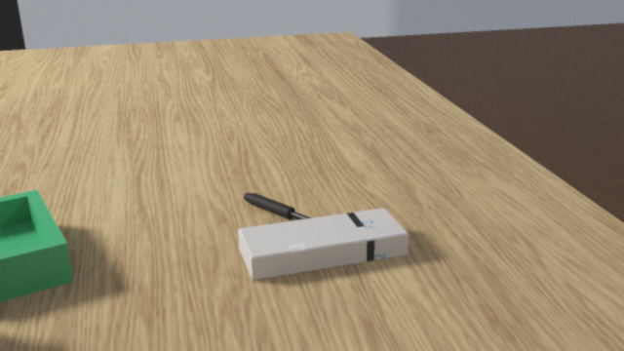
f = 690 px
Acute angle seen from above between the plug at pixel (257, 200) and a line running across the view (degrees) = 40
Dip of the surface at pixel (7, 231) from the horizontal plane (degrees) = 1
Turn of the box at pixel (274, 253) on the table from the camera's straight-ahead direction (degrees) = 73
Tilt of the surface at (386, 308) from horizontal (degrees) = 0
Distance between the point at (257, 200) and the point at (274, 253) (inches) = 3
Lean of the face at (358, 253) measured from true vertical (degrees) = 0
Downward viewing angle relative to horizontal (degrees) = 23
